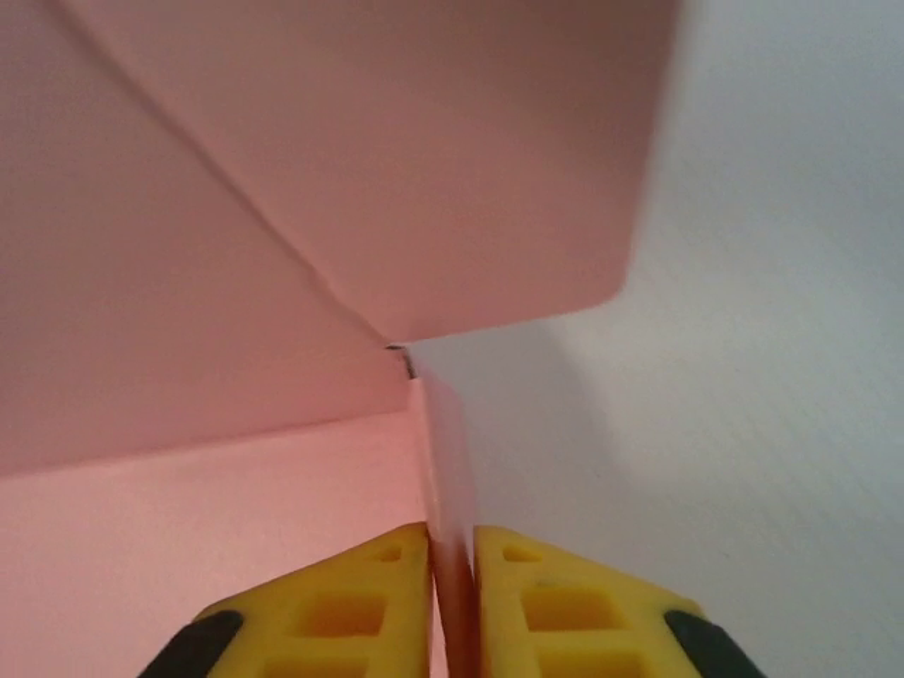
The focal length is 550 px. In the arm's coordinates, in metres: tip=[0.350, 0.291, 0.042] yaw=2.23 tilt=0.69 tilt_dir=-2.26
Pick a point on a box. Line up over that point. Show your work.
Box: pixel (240, 452)
Where the gripper would land: (482, 527)
Error right in the image ≈ -0.058 m
Error up in the image ≈ 0.016 m
Image right, in the arm's axes = (cos(yaw), sin(yaw)) = (cos(2.23), sin(2.23)) = (-0.612, 0.790)
Image up, in the arm's axes = (-sin(yaw), cos(yaw)) = (-0.790, -0.612)
Move = error right × image right + error up × image up = -0.058 × (-0.612, 0.790) + 0.016 × (-0.790, -0.612) = (0.023, -0.056) m
New position = tip + move = (0.350, 0.291) + (0.023, -0.056) = (0.373, 0.235) m
Distance to move = √(0.023² + (-0.056)²) = 0.061 m
Lined up before moving (within 0.02 m)? 0.061 ≥ 0.02, so no
